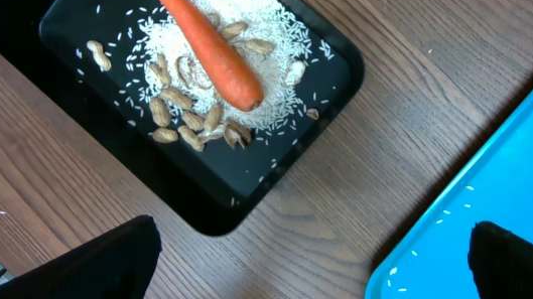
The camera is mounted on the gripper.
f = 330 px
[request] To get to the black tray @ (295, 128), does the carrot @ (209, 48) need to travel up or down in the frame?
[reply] Down.
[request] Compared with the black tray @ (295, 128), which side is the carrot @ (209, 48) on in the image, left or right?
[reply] Left.
